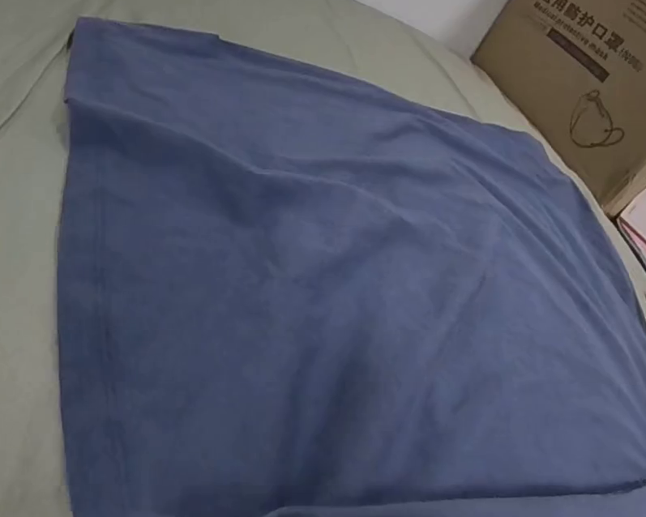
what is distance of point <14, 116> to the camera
0.220 meters.
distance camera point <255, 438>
0.158 meters.
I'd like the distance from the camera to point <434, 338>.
0.248 meters.
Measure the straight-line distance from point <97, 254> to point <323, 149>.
0.193 meters.
